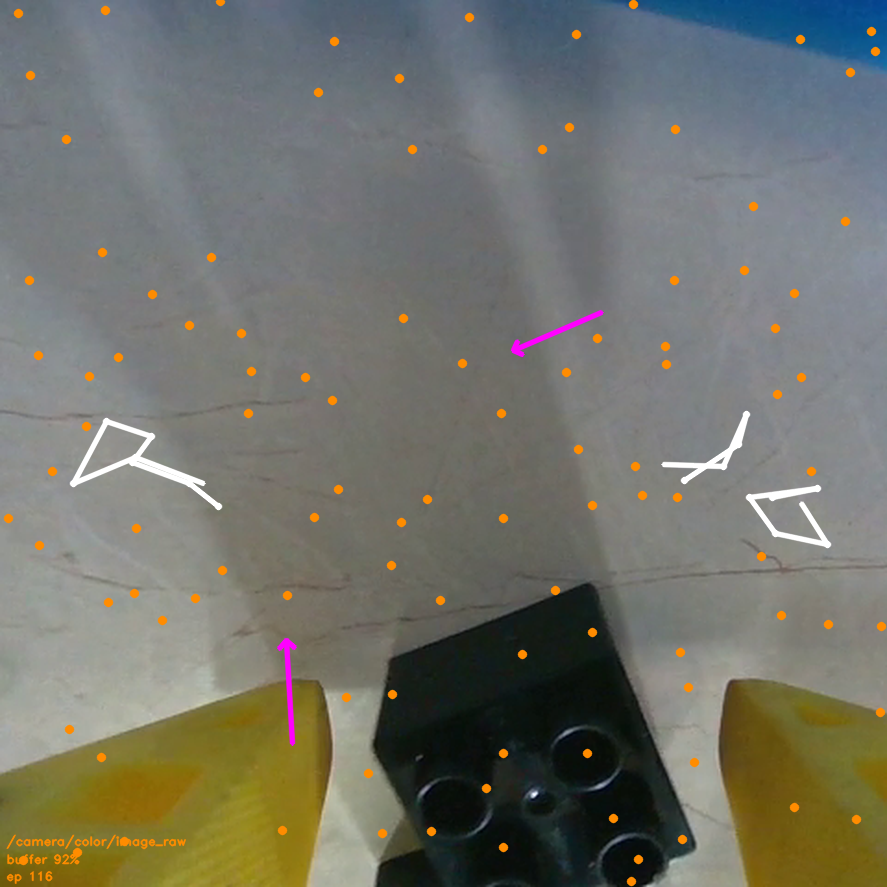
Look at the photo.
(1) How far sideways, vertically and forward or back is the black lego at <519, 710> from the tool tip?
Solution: 0.0 in to the left; 0.3 in up; 0.2 in back
